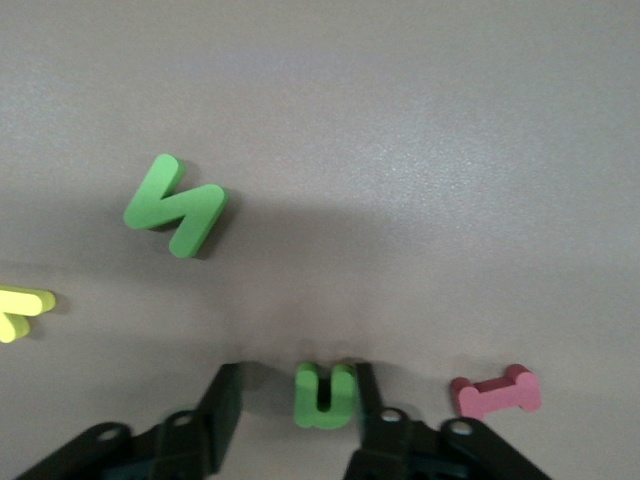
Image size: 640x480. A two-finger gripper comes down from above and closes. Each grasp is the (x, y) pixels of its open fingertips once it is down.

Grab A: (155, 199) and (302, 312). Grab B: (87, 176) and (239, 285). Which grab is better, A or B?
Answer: B

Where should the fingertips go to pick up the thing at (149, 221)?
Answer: [[121, 168], [237, 243]]

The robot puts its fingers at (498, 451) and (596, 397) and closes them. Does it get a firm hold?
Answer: No

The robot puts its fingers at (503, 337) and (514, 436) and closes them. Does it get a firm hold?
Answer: Yes

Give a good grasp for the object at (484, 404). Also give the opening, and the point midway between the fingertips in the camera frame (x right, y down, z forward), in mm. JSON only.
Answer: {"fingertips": [[491, 310], [499, 462]], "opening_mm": 65, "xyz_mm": [71, 60, 156]}

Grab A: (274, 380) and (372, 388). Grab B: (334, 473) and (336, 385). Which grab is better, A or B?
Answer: A

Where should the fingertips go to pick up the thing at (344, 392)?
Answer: [[269, 392], [376, 395]]

